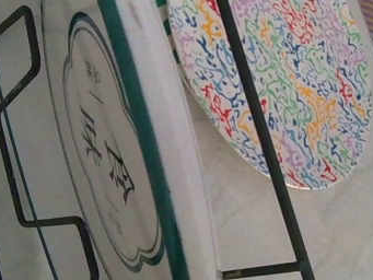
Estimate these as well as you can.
(1) How far away from the viewer does point (x=203, y=130) sit?
A: 31.4 centimeters
B: 48.7 centimeters
Solution: A
(2) From where this photo was taken, how far away is point (x=362, y=217)?
A: 41.6 centimeters
B: 10.6 centimeters
C: 21.0 centimeters
D: 5.4 centimeters
Solution: A
(3) Work out how far point (x=290, y=31) is from the camera's viewpoint.
A: 6.6 centimeters
B: 38.7 centimeters
C: 11.9 centimeters
D: 21.4 centimeters
Solution: B
